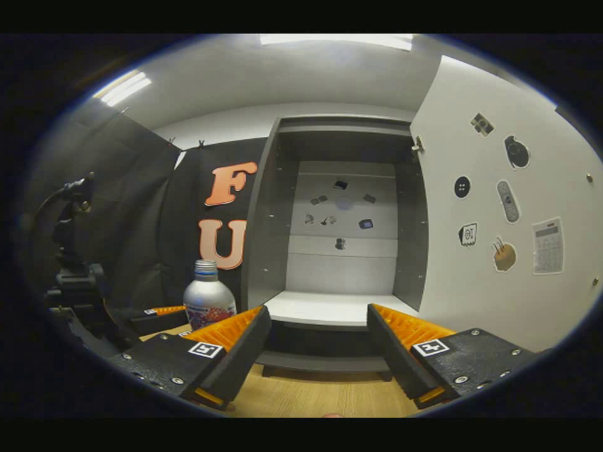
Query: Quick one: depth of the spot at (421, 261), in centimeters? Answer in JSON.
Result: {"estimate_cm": 39.0}
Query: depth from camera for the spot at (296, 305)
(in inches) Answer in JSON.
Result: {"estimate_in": 18.7}
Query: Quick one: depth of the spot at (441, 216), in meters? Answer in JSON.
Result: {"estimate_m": 0.284}
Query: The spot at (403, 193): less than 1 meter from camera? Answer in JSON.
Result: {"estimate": true}
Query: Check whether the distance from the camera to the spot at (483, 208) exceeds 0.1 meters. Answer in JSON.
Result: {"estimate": true}
